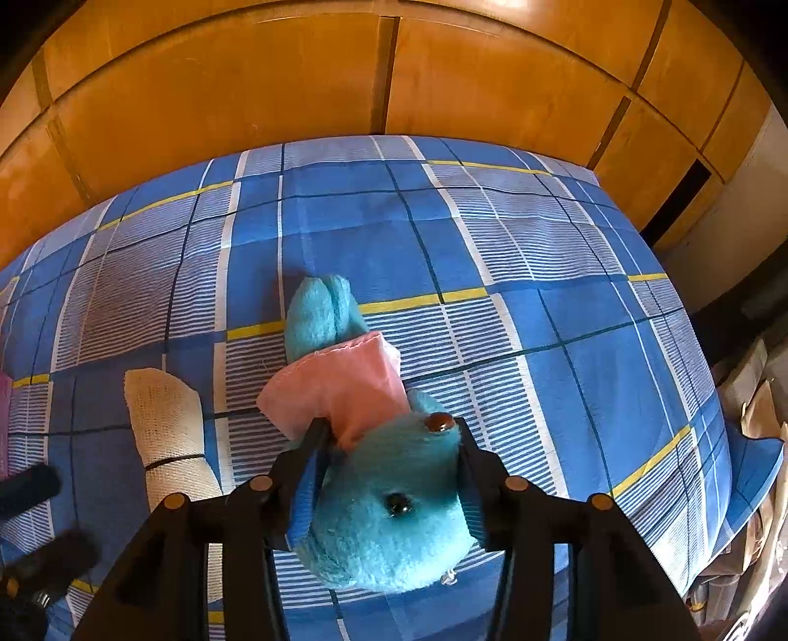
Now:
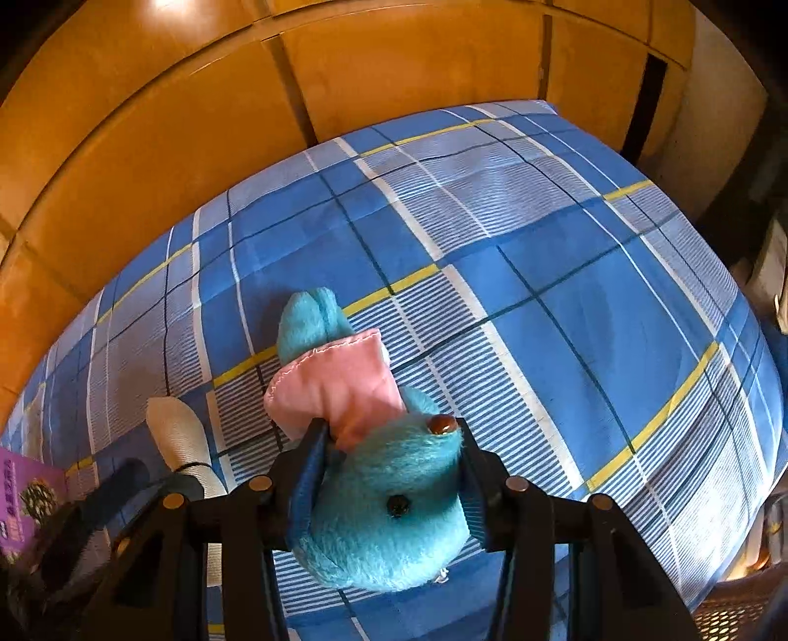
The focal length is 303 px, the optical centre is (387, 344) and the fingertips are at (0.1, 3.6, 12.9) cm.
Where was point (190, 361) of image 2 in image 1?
[203, 302]
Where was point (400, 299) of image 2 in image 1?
[448, 310]
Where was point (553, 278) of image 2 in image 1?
[578, 334]
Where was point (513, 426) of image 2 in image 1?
[526, 453]
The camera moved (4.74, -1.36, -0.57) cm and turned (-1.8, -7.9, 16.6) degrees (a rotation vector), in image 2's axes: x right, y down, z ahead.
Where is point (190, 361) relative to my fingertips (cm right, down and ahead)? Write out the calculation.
Same point in image 1: (203, 302)
Lens distortion: too large to triangulate
Estimated depth ≈ 19.1 cm
Right of the camera ≈ -14.7 cm
Down from the camera ≈ 1.3 cm
Offset = (right, down, depth) - fingertips = (-14.7, 1.3, 19.1) - (0.1, 3.6, 12.9) = (-14.8, -2.3, 6.2) cm
Between the fingers? no
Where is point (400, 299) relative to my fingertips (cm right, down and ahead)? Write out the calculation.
Same point in image 1: (448, 310)
Lens distortion: small
With the camera's turn undone = (448, 310) rotated by (1.8, 7.9, -16.6) degrees = (478, 276)
Disparity in x = 478 - 400 = 78 px
Pixels from centre = 478 - 387 = 91 px
Depth = (focal length * move right - pixels from centre * move ahead) / disparity = (303 * 4.74 - 91 * (-0.57)) / 78 = (1436.22 - (-51.87)) / 78 = 1488.09 / 78 = 19.1 cm
Right of the camera = (x - centre x) * depth / focal length = (400 - 387) * 19.1 / 303 = 0.8 cm
Down from the camera = (y - centre y) * depth / focal length = (299 - 344) * 19.1 / 303 = -2.8 cm
Offset = (right, down, depth) - fingertips = (0.8, -2.8, 19.1) - (0.1, 3.6, 12.9) = (0.7, -6.4, 6.2) cm
Between the fingers? no
